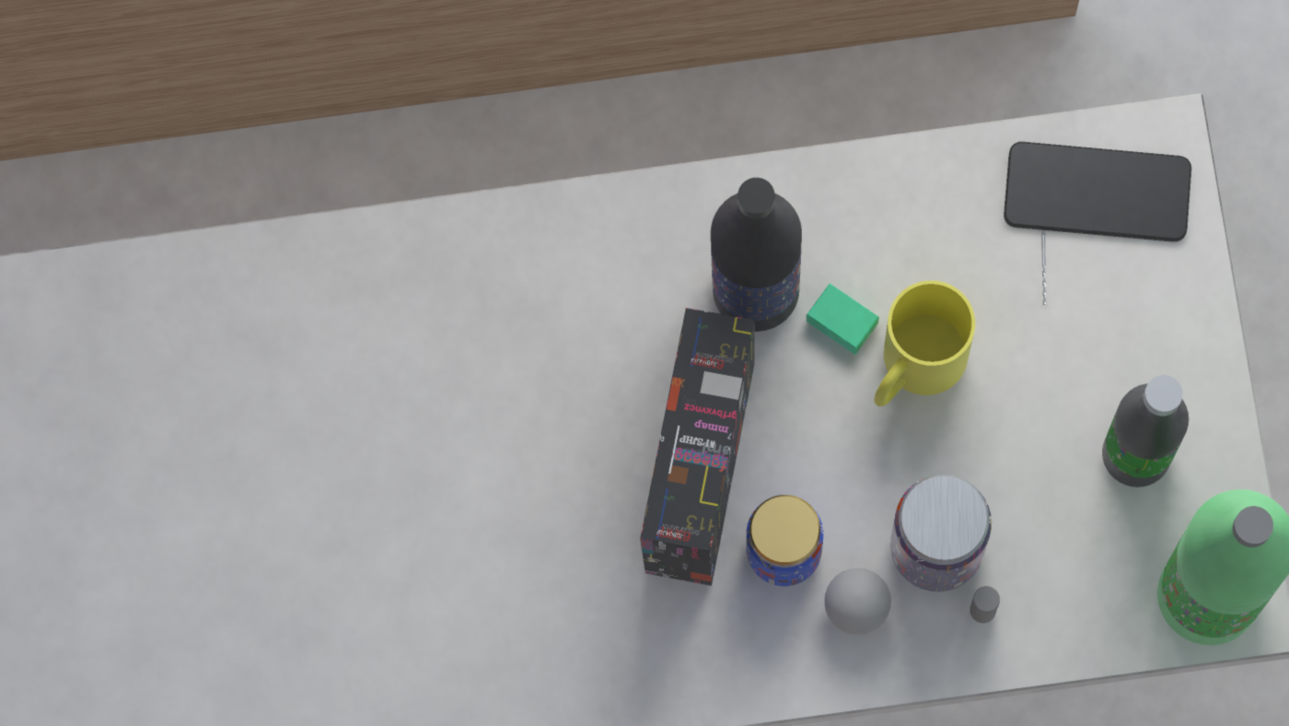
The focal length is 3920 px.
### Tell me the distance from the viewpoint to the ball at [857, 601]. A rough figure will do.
about 3.3 m

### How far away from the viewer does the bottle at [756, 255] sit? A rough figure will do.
about 3.2 m

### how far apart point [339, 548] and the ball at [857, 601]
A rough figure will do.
about 0.5 m

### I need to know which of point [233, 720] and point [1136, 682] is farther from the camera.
point [1136, 682]

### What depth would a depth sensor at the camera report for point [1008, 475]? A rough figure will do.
about 3.4 m

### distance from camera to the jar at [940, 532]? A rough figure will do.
about 3.2 m

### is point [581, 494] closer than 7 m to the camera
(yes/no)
yes

